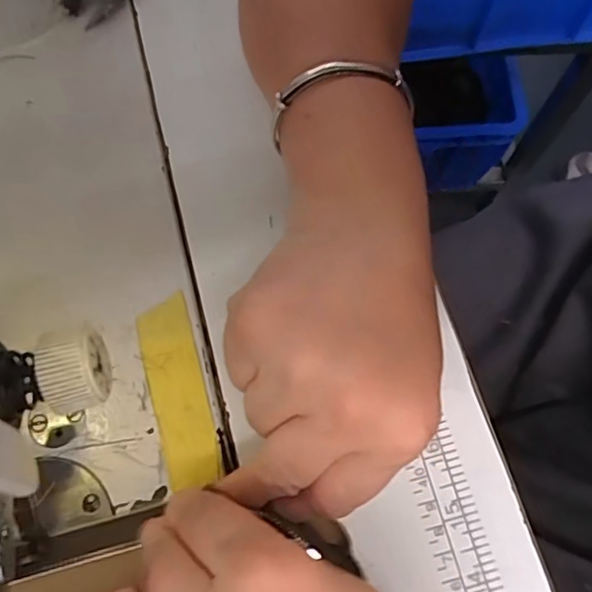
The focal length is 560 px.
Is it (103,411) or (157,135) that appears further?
(157,135)

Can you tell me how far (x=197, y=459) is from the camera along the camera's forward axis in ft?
0.809

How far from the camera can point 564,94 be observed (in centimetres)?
76.8

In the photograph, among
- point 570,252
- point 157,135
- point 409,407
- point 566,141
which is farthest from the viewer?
point 566,141

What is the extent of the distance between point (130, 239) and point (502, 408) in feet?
0.952

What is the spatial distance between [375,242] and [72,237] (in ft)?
0.551

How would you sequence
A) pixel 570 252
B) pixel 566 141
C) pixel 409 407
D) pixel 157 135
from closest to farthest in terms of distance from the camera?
pixel 409 407 → pixel 157 135 → pixel 570 252 → pixel 566 141

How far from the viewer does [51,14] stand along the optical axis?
31.0 centimetres

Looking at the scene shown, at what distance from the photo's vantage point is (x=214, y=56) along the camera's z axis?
314 mm

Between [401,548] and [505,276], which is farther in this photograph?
[505,276]

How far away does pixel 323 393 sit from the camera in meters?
0.175

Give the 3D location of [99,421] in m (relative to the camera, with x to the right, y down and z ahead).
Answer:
(-0.088, 0.056, 0.252)

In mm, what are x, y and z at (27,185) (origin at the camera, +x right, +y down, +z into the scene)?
(-143, -59, 296)

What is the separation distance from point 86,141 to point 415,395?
225 millimetres

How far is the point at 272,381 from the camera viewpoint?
0.183 m

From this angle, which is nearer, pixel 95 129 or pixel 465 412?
pixel 465 412

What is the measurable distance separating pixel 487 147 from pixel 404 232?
0.681 meters

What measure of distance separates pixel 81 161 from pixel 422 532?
24.7 centimetres

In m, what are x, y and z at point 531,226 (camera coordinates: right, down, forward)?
(0.187, -0.055, 0.450)

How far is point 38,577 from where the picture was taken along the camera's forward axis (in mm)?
231

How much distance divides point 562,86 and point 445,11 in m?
0.301

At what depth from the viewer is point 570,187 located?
1.563 ft

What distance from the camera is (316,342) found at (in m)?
0.179
